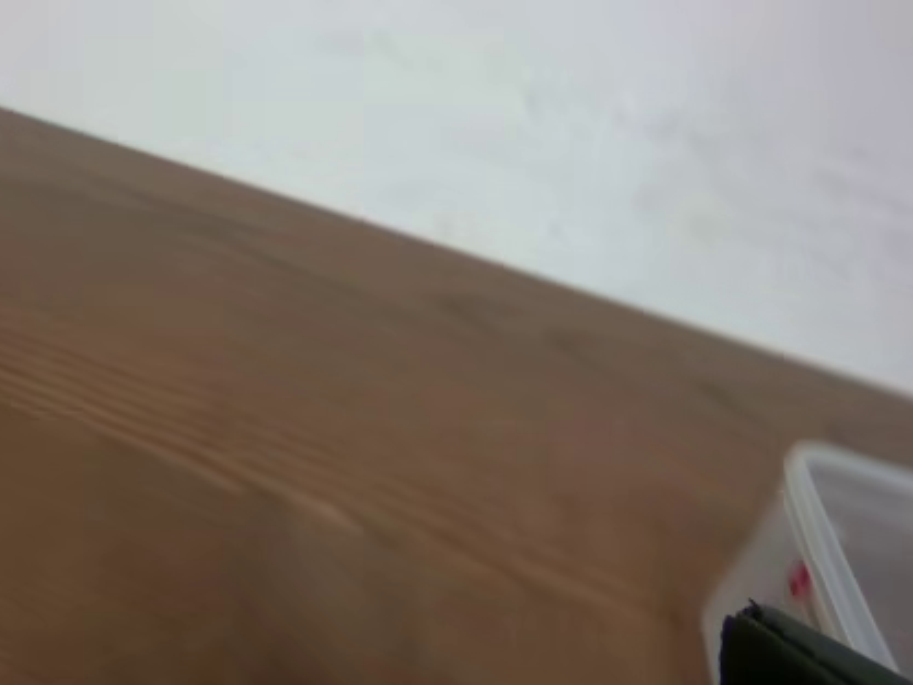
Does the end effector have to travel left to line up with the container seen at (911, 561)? no
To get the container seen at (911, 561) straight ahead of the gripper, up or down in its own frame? down
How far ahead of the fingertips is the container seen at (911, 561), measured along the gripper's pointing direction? 6.9 inches
